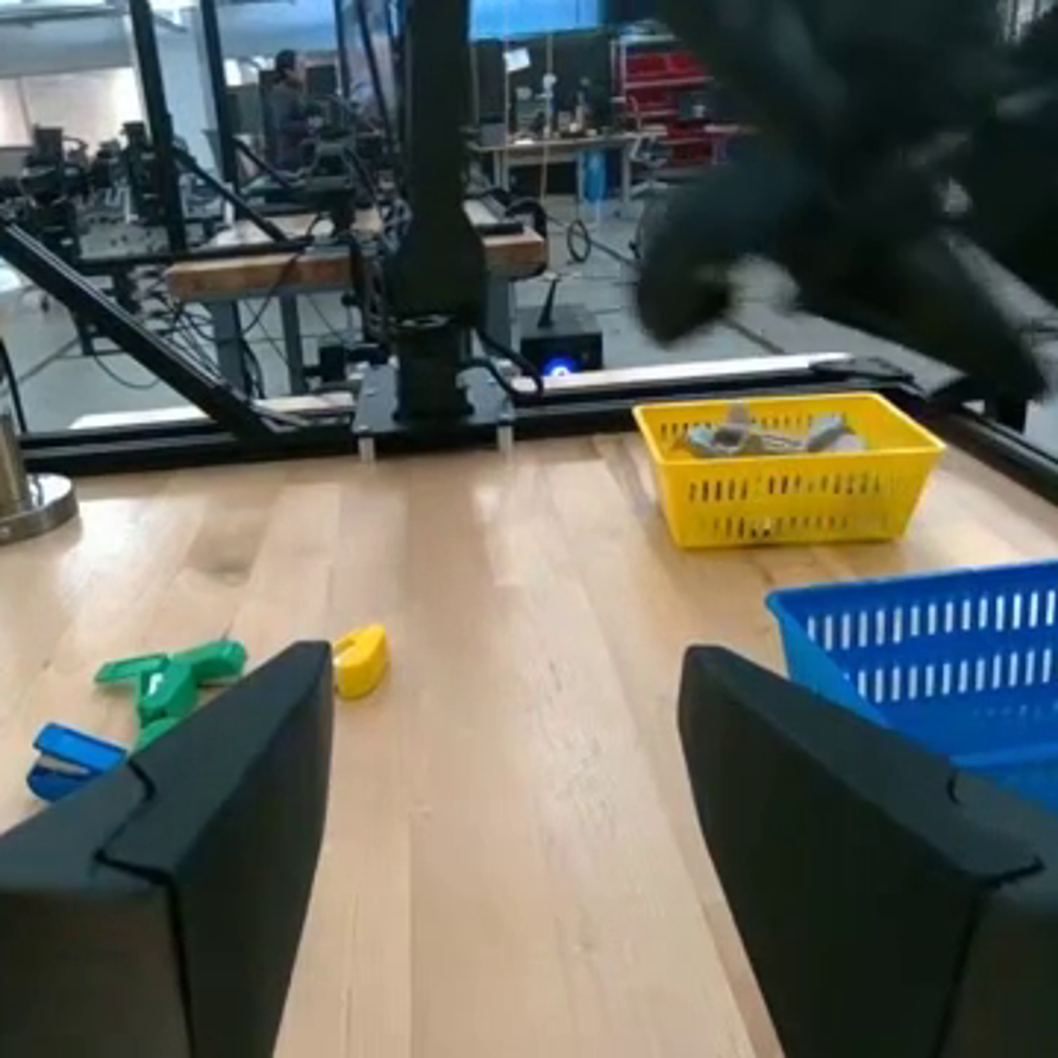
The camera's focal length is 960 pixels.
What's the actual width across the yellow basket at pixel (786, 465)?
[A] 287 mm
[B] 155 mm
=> B
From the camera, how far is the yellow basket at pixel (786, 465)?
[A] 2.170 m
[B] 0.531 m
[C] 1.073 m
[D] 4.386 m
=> B
